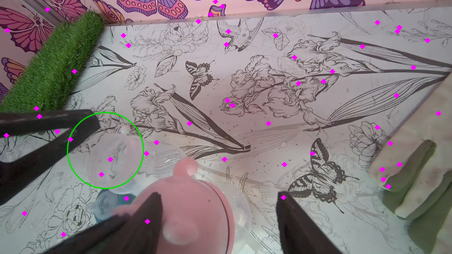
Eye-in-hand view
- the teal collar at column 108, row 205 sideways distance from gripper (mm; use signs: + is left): 174
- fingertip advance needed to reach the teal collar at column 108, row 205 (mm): 115
